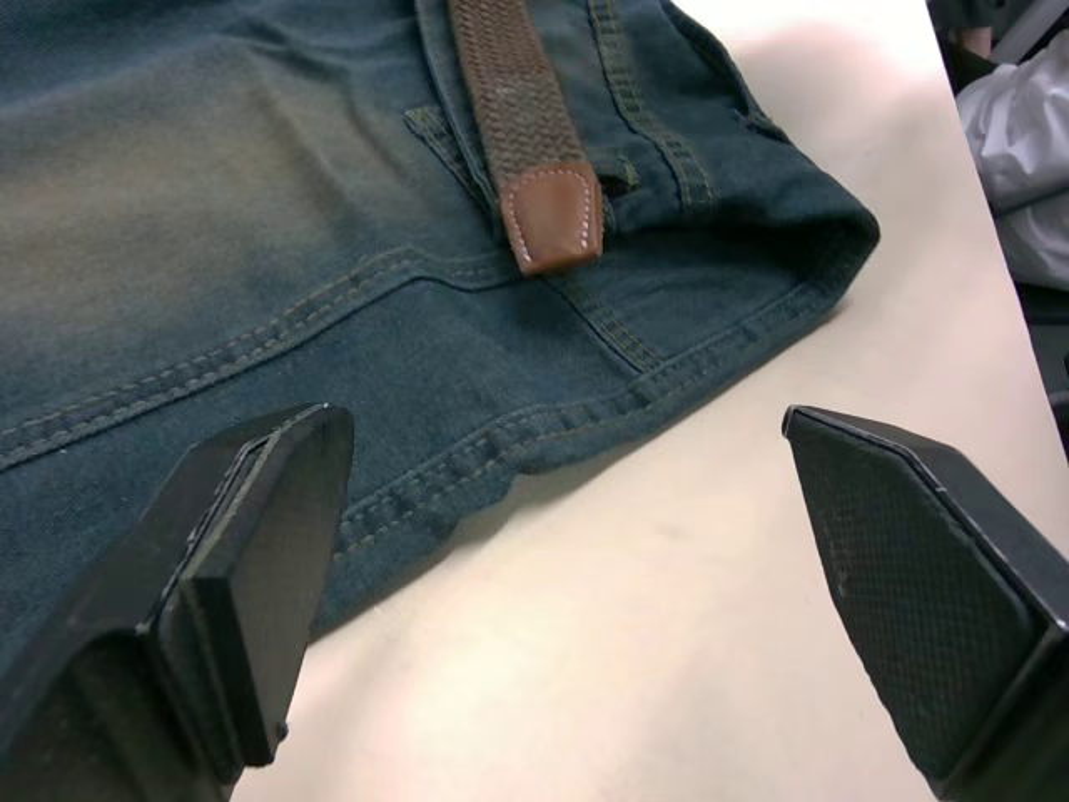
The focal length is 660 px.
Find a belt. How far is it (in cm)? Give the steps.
Pixel: (543, 176)
Edge pixels: (481, 141), (569, 117)
Apparent span = √((569 - 481)² + (141 - 117)²) = 91 px
True span ≈ 3.0 cm
Depth = focal length × true span / apparent span = 660 × 3.0 / 91 = 21.8 cm
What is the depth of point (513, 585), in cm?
16.5
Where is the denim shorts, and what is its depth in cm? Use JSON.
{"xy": [251, 226], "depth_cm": 18.9}
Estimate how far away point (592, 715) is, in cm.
15.0
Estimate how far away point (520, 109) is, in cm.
21.5
